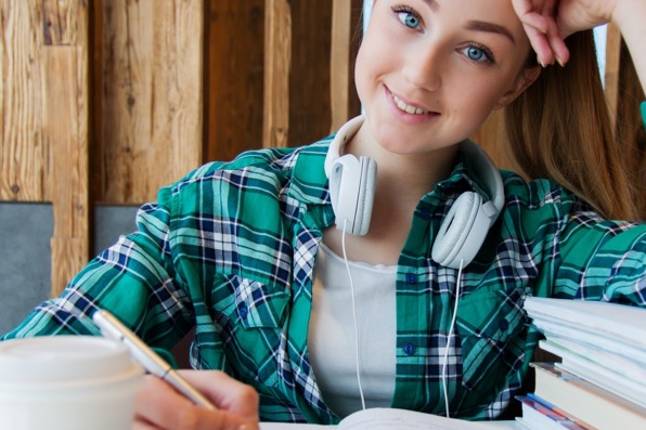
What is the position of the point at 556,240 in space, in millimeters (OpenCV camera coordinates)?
(383, 42, 1290)

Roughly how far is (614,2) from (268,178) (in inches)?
22.4

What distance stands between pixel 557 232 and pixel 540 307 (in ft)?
1.31

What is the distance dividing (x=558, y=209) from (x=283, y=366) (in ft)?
1.74

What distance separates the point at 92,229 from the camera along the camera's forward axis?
2.06 m

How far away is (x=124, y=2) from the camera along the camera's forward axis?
7.02ft

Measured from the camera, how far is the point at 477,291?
1219mm

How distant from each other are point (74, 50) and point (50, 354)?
1652 millimetres

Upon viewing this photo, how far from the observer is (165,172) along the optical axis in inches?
85.6

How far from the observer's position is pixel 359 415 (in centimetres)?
81

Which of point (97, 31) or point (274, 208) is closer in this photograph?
point (274, 208)

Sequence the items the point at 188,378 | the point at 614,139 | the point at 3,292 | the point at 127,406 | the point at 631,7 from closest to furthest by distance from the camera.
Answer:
the point at 127,406 → the point at 188,378 → the point at 631,7 → the point at 614,139 → the point at 3,292

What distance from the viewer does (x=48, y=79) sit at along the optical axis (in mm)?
2036

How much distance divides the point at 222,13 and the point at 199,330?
5.00 ft

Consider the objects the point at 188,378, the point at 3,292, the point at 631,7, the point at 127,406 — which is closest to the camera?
the point at 127,406

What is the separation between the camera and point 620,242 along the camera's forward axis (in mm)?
1188

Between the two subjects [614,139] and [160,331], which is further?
[614,139]

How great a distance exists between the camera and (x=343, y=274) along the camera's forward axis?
1219 millimetres

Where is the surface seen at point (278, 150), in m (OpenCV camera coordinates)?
(-0.08, -0.11, 1.41)

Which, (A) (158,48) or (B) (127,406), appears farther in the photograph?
(A) (158,48)

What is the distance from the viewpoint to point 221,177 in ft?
4.10

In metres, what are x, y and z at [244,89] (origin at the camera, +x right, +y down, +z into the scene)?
(-0.24, -0.38, 2.53)

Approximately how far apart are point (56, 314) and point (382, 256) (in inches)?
19.2
